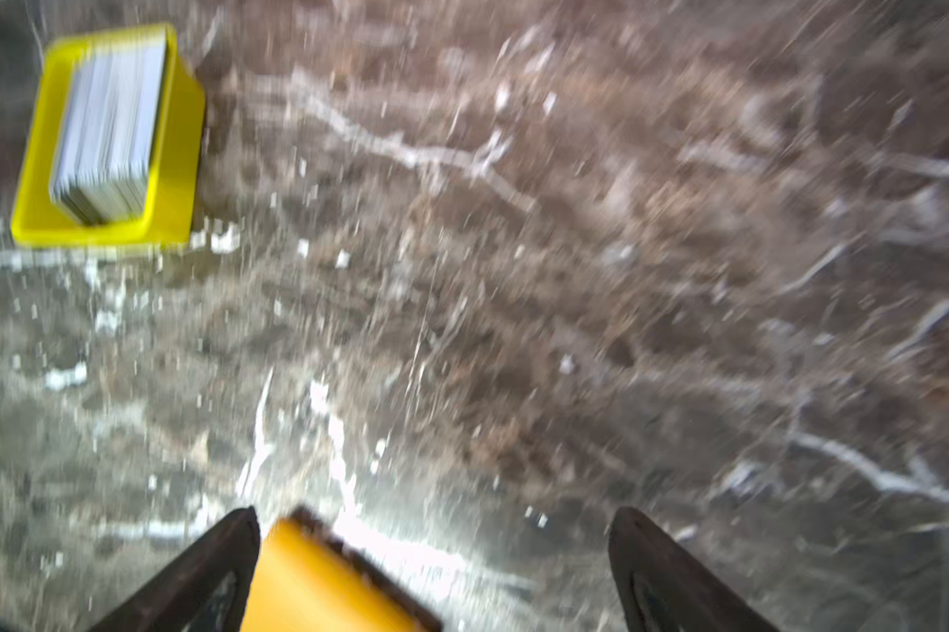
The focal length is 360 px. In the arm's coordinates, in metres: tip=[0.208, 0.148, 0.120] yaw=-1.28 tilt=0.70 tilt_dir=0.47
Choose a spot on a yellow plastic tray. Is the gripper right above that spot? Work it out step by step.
Yellow plastic tray: pixel (43, 228)
Going straight down, the gripper lands at: (458, 464)
Offset right in the picture: about -0.256 m
Offset up in the picture: about 0.135 m
Picture right, in the arm's axes = (cos(yaw), sin(yaw)) = (cos(-1.28), sin(-1.28)) = (0.287, -0.958)
Picture up, in the arm's axes = (-sin(yaw), cos(yaw)) = (0.958, 0.287)
Move = offset right * picture right + offset up * picture up = -0.256 * (0.287, -0.958) + 0.135 * (0.958, 0.287) = (0.056, 0.284) m
Goal = tip + move = (0.208, 0.148) + (0.056, 0.284) = (0.264, 0.432) m
Length of the move = sqrt(0.056^2 + 0.284^2) = 0.289 m
Lined up (within 0.02 m)? 0.289 >= 0.02, so no
